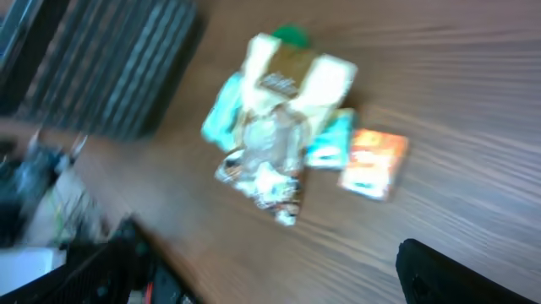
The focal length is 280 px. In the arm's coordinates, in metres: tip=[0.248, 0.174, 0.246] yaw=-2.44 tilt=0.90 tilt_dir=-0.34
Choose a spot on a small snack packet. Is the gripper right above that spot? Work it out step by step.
Small snack packet: at (378, 147)
Going straight down, the gripper lands at: (392, 244)
Gap right in the picture: about -0.001 m
Gap up in the picture: about 0.108 m
Picture right, in the arm's axes = (cos(yaw), sin(yaw)) = (cos(-2.44), sin(-2.44)) = (-0.764, -0.645)
Picture up, in the arm's axes = (-sin(yaw), cos(yaw)) = (0.645, -0.764)
Move = gap right * picture right + gap up * picture up = -0.001 * (-0.764, -0.645) + 0.108 * (0.645, -0.764) = (0.070, -0.082) m
Goal = tip + move = (0.248, 0.174) + (0.070, -0.082) = (0.318, 0.092) m
Length of the move = sqrt(0.070^2 + (-0.082)^2) = 0.108 m
Lined up (within 0.02 m)? 0.108 >= 0.02, so no
